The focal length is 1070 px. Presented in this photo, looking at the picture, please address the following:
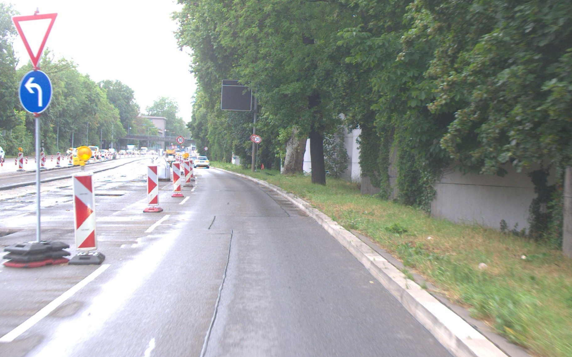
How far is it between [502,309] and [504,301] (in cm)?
44

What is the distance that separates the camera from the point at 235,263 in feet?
49.8

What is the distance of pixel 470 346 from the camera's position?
7.97 metres

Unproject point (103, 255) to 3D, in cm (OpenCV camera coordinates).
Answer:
(-255, 107, 1494)

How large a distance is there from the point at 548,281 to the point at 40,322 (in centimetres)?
563

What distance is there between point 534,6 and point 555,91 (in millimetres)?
1655

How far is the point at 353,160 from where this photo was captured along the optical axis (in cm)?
6299

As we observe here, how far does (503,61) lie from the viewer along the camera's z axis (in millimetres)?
14301

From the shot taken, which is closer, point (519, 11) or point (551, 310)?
point (551, 310)

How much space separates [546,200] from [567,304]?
1440cm

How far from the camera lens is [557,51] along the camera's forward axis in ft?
43.6

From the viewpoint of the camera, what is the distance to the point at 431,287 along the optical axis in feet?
36.7

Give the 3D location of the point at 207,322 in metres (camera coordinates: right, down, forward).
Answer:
(-0.73, 1.32, 9.88)

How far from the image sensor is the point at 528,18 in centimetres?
1341

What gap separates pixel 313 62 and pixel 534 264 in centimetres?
3532

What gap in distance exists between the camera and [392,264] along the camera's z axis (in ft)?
45.6

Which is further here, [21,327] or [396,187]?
[396,187]

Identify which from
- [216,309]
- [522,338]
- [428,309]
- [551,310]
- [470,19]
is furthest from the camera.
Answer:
[470,19]

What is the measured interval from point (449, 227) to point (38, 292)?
10.3 metres

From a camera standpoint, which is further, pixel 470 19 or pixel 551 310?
pixel 470 19

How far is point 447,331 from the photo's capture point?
350 inches

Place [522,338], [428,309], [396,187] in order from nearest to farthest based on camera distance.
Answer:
1. [522,338]
2. [428,309]
3. [396,187]

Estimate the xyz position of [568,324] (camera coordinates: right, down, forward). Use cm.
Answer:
(228, 117, 860)
